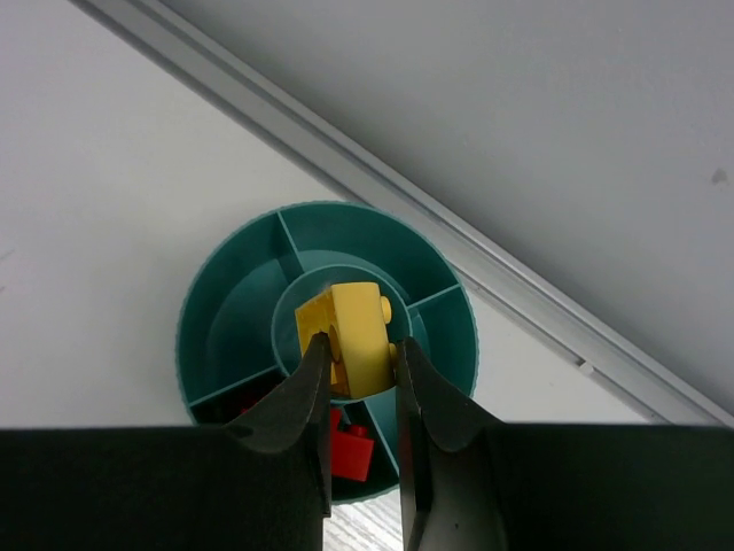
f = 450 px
- Estimate, in the real 3D scene, the distance from the spot at pixel column 437, row 115 to the spot at pixel column 716, row 215. Measure in centimetres.
- About 18.1 cm, straight-line.
- Need the farther of the spot at pixel column 716, row 215 and the spot at pixel column 468, row 126 from the camera.
- The spot at pixel column 468, row 126 is farther.
- What distance separates the spot at pixel column 684, row 393 from the camera (centimetres)?
- I'd estimate 36.5 cm.
- Looking at this photo, what's the depth of the spot at pixel column 437, row 115 (centimetres)?
- 31.6 cm.
- Depth to the spot at pixel column 112, row 181, please. Measure in centimetres.
- Maybe 31.3 cm.
- What's the depth of the spot at pixel column 132, row 372 in this frame (centimetres)?
- Looks like 28.1 cm.
- please estimate depth for the spot at pixel column 619, row 231
Measure in centimetres.
- The camera is 30.4 cm from the spot at pixel column 619, row 231.
